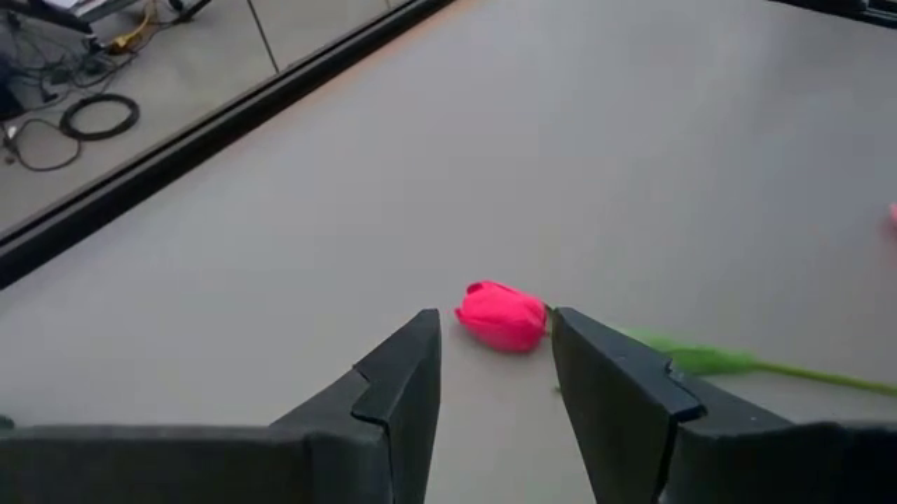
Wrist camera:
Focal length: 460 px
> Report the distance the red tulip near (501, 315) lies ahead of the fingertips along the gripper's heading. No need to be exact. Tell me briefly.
Still 4 inches.
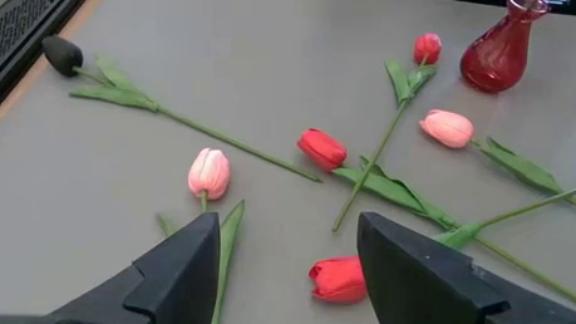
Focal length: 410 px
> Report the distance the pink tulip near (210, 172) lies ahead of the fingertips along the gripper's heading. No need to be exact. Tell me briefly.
Still 9 inches.
